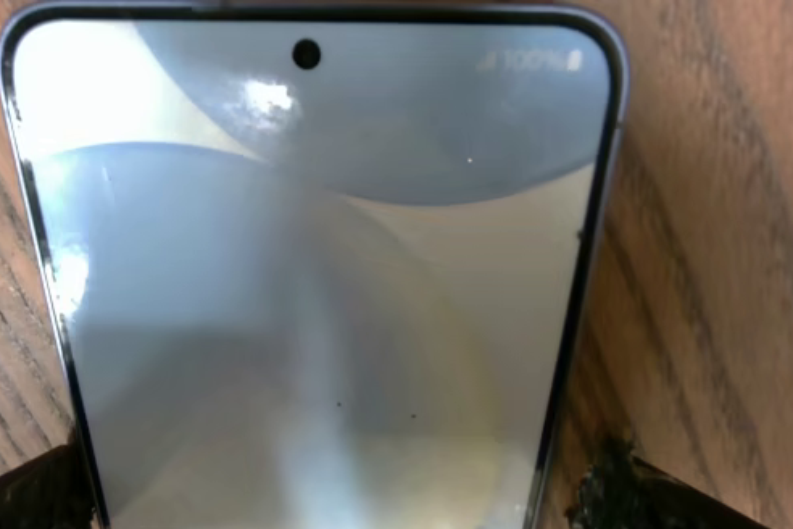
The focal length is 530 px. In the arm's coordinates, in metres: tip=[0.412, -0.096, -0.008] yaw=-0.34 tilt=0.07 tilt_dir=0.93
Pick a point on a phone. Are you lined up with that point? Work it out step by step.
Phone: at (316, 171)
Going straight down, the gripper lands at: (342, 476)
Error right in the image ≈ -0.004 m
Error up in the image ≈ 0.056 m
Image right, in the arm's axes = (cos(yaw), sin(yaw)) = (cos(-0.34), sin(-0.34)) = (0.943, -0.333)
Image up, in the arm's axes = (-sin(yaw), cos(yaw)) = (0.333, 0.943)
Move = error right × image right + error up × image up = -0.004 × (0.943, -0.333) + 0.056 × (0.333, 0.943) = (0.015, 0.054) m
Goal = tip + move = (0.412, -0.096) + (0.015, 0.054) = (0.427, -0.042) m
Length of the move = √(0.015² + 0.054²) = 0.056 m
Lined up (within 0.02 m)? 0.056 ≥ 0.02, so no
